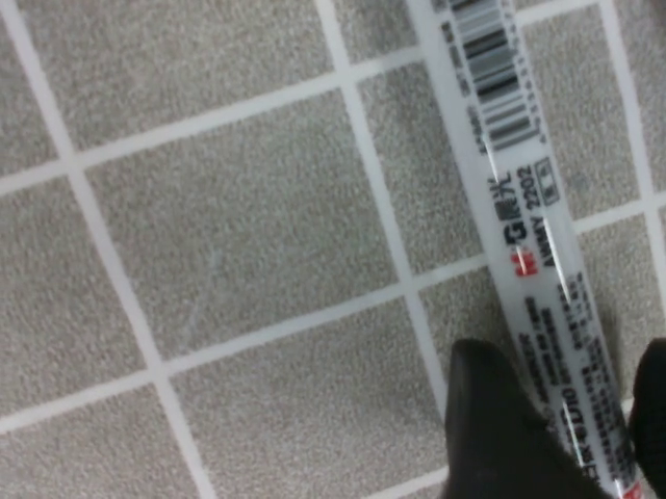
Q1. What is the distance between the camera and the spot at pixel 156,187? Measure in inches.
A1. 4.2 inches

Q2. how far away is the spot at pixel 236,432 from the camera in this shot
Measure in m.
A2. 0.116 meters

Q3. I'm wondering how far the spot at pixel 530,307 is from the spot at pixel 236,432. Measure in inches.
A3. 2.2 inches

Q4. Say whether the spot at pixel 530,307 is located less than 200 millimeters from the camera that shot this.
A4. Yes

